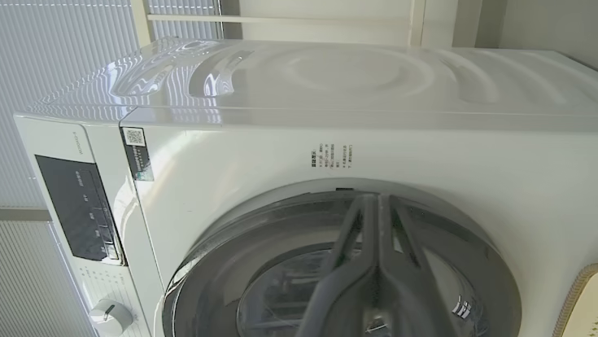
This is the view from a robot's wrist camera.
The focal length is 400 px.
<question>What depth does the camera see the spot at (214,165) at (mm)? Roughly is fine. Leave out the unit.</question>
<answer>456</answer>
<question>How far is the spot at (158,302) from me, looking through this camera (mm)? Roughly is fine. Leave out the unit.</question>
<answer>582</answer>
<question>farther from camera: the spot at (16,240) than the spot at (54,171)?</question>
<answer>Yes.</answer>
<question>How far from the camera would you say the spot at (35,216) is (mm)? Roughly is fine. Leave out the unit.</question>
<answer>1577</answer>
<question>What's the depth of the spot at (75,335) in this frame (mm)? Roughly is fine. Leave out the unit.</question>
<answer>1861</answer>
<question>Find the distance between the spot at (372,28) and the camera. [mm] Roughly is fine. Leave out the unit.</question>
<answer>1148</answer>
